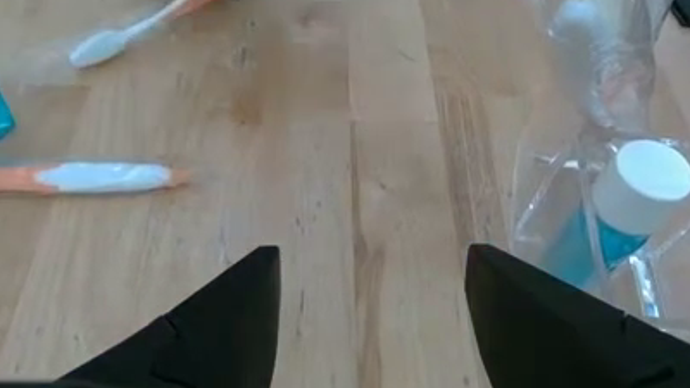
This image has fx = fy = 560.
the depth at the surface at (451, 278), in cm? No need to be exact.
25 centimetres
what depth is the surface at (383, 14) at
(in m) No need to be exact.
0.35 metres
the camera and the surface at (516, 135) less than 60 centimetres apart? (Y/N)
Y
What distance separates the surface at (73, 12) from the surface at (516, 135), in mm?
269 millimetres
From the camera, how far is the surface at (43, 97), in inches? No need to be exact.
11 inches
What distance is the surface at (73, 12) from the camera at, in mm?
325 millimetres
